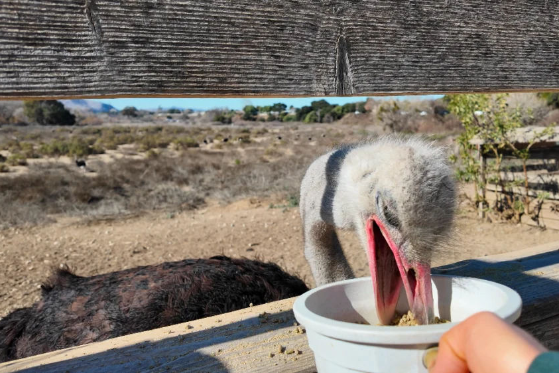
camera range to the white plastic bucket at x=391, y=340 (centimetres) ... 61.7
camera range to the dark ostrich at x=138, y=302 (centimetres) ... 142.1
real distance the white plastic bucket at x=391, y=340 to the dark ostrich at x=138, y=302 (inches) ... 35.9
